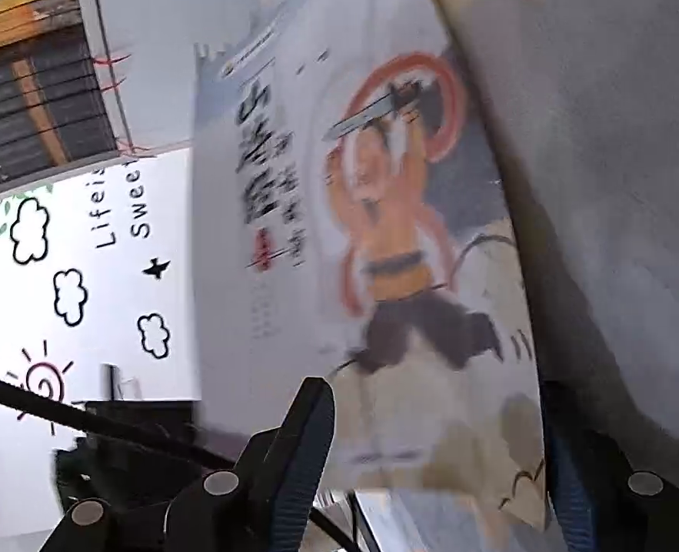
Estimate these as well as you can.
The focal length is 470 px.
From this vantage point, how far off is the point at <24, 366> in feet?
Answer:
4.7 feet or so.
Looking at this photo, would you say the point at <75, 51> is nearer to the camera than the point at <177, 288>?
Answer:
Yep
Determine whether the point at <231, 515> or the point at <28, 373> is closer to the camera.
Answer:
The point at <231, 515> is closer.
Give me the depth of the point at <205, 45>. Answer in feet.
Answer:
Its depth is about 1.6 feet.
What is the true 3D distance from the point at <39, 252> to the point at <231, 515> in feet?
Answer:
Approximately 6.2 feet.
